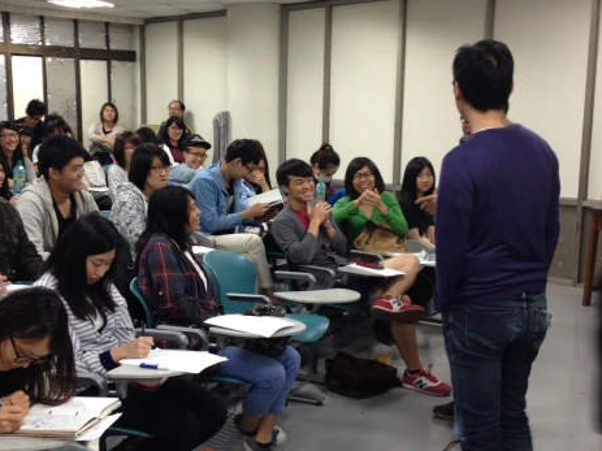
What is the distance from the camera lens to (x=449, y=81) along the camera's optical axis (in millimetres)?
8317

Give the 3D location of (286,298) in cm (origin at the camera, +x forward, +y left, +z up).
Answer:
(384, 7, -37)

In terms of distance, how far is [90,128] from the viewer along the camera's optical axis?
10.7 m

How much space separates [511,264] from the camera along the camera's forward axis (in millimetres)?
2386

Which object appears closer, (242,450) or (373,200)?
(242,450)

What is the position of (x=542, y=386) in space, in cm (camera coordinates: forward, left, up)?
(452, -139, -93)

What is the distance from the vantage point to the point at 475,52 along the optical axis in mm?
2384

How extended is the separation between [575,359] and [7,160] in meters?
4.67

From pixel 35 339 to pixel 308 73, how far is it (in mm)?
7761

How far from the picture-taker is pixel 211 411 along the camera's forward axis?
2.92 m

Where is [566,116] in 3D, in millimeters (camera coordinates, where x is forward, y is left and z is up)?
(7465, -2483, 1022)

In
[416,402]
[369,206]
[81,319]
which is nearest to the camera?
[81,319]

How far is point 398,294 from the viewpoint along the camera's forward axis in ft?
15.2

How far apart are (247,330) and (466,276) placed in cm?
97

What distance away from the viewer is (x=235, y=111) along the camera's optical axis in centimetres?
977

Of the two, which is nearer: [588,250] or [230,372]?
[230,372]

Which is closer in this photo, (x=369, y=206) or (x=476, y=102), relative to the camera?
(x=476, y=102)

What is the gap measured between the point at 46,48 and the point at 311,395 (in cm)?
770

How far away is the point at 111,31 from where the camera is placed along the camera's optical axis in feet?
36.5

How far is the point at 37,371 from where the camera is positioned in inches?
90.4

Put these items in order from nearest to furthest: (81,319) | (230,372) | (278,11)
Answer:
(81,319) < (230,372) < (278,11)

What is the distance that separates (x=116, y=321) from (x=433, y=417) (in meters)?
1.90

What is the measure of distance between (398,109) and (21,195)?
556cm
